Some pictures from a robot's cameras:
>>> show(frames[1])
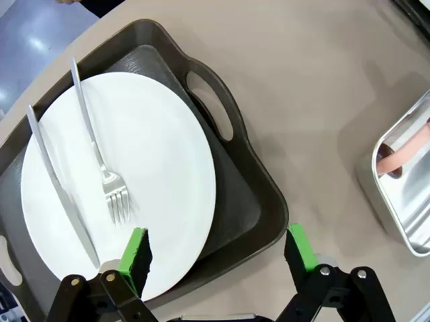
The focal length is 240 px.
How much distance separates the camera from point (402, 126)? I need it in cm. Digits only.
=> 18.3
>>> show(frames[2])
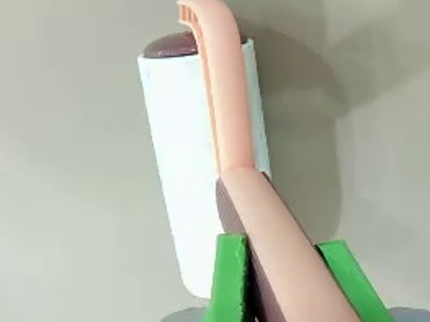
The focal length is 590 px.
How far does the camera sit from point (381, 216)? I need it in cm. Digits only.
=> 24.5
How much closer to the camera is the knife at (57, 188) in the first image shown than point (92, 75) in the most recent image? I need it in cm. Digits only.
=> 5.4
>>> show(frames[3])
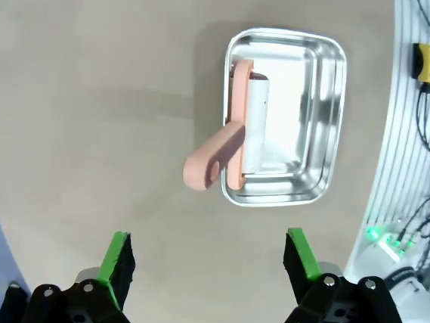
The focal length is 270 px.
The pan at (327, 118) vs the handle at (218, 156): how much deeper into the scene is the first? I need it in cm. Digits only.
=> 11.5
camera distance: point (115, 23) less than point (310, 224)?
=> yes
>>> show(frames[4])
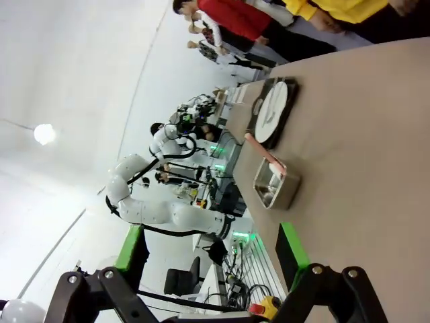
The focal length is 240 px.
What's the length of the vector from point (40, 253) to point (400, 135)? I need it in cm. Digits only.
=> 353.2
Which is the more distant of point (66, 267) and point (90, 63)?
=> point (90, 63)
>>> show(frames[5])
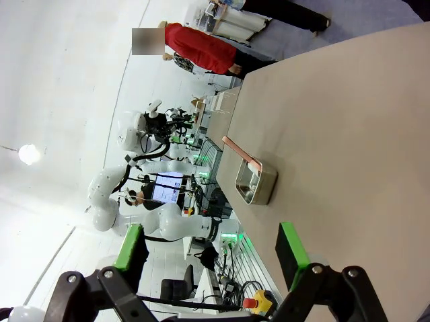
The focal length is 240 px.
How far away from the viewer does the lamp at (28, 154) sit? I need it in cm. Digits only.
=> 281.3
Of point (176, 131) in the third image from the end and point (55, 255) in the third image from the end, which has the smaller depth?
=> point (176, 131) in the third image from the end
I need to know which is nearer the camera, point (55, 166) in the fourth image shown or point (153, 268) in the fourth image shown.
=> point (153, 268) in the fourth image shown
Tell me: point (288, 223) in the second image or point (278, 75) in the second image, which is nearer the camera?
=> point (288, 223) in the second image
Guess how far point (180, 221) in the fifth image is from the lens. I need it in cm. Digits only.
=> 109.2
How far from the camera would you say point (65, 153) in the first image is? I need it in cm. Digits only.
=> 25.0
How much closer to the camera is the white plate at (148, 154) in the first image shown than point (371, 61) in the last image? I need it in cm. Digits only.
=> 13.9
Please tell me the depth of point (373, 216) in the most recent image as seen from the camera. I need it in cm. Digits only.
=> 31.8
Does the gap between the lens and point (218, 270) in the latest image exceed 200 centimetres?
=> no
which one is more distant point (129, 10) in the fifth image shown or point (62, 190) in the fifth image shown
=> point (62, 190) in the fifth image shown
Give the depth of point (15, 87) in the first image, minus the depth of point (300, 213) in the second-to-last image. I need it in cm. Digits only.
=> 72.8
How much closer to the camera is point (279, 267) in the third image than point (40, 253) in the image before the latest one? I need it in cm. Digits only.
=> 200.3
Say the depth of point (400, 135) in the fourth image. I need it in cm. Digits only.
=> 32.0
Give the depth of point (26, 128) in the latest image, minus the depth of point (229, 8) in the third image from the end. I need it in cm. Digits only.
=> 351.9
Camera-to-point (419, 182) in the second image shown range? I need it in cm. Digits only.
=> 23.2
